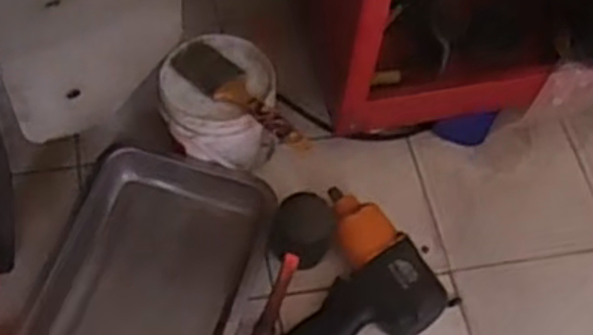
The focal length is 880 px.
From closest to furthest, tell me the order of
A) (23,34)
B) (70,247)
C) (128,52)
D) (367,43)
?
(23,34), (128,52), (367,43), (70,247)

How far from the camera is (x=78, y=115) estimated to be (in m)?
0.847

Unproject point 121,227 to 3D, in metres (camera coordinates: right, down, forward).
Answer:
(-0.207, 0.070, 1.025)

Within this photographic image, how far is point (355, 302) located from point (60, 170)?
15.67 inches

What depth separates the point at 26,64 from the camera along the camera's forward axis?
29.37 inches

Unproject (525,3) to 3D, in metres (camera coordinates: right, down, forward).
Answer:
(0.297, -0.212, 1.167)

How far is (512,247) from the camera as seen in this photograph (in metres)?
1.037

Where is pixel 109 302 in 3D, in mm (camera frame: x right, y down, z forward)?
(-206, 149, 954)

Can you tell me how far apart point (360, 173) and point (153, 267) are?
275 mm

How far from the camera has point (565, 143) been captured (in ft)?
3.716

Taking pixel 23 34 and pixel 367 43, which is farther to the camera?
pixel 367 43

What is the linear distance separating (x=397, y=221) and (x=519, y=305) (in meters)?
0.165

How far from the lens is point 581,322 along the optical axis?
3.279 feet

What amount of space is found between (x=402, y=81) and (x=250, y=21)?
0.817 ft

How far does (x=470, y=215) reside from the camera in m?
1.061

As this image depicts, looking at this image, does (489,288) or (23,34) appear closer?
(23,34)

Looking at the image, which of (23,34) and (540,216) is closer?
(23,34)

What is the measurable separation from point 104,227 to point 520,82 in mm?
509

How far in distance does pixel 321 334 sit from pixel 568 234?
33.7 cm

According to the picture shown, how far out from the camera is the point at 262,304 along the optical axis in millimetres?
931

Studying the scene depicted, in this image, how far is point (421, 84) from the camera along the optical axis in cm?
105.6

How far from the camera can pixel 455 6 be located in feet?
3.837

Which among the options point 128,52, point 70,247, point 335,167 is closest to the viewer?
point 128,52
